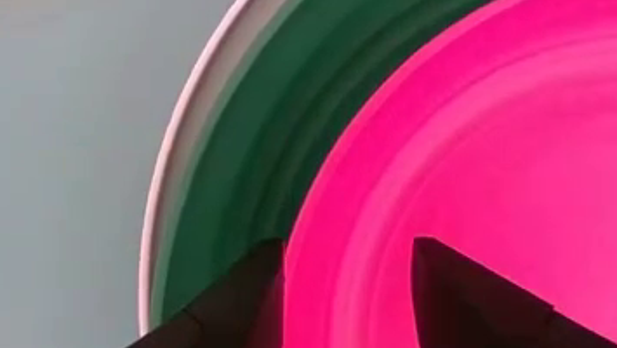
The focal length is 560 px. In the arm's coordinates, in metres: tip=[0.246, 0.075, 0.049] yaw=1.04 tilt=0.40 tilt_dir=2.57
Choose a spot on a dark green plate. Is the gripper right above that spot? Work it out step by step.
Dark green plate: pixel (252, 105)
Where the gripper would land: (334, 247)
Gap right in the picture ≈ -0.019 m
Gap up in the picture ≈ 0.034 m
Picture right, in the arm's axes = (cos(yaw), sin(yaw)) = (cos(1.04), sin(1.04)) = (0.506, 0.862)
Picture up, in the arm's axes = (-sin(yaw), cos(yaw)) = (-0.862, 0.506)
Move = gap right × picture right + gap up × picture up = -0.019 × (0.506, 0.862) + 0.034 × (-0.862, 0.506) = (-0.039, 0.001) m
New position = tip + move = (0.246, 0.075) + (-0.039, 0.001) = (0.207, 0.076) m
Length of the move = √((-0.039)² + 0.001²) = 0.039 m
Lined up (within 0.02 m)? 0.039 ≥ 0.02, so no
